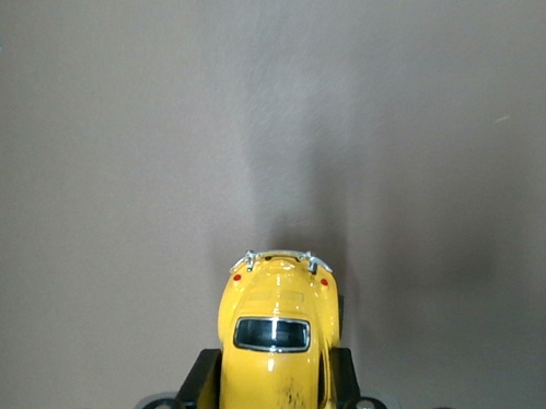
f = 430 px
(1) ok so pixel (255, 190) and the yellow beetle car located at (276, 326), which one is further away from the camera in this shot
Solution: Pixel (255, 190)
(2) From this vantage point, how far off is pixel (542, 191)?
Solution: 19.3 centimeters
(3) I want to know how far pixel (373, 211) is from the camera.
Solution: 20.7 centimeters
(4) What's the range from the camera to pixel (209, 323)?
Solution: 22.6 centimeters
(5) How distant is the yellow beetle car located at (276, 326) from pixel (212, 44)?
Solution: 14.2 centimeters
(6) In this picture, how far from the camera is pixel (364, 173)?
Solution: 20.6 centimeters
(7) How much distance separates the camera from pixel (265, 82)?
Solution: 20.9 centimeters
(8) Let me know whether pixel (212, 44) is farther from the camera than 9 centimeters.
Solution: Yep
